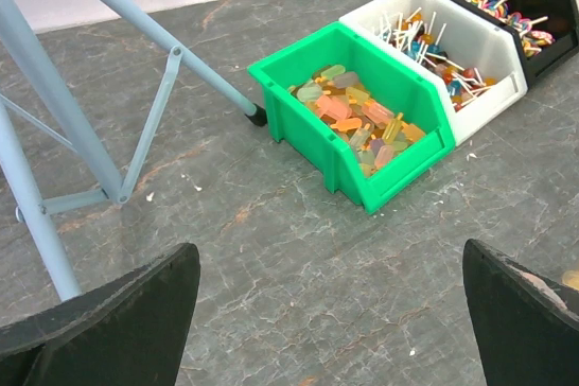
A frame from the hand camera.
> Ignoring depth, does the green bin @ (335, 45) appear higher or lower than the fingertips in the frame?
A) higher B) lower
A)
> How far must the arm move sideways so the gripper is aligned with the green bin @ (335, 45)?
0.5 cm to the right.
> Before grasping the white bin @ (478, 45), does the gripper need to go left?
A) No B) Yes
A)
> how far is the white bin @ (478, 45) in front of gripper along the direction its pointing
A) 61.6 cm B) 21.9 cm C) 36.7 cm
C)
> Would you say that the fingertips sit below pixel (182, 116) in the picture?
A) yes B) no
A)
